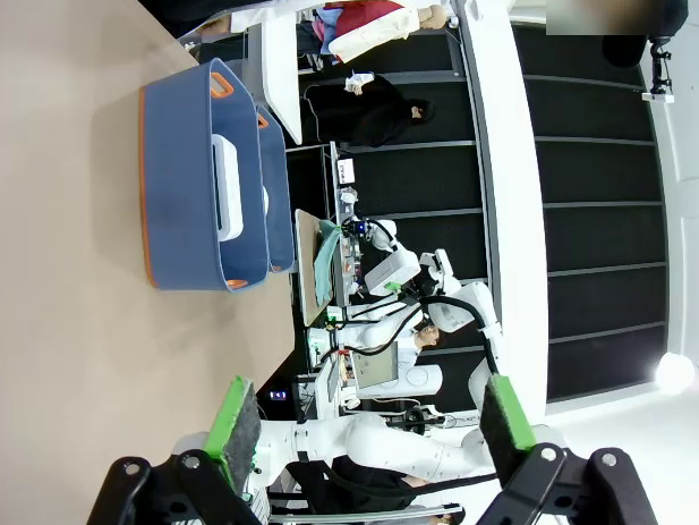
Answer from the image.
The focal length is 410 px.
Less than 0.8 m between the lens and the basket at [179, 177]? Yes.
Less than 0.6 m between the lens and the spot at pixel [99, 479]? Yes.
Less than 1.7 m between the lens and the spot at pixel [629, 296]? No.
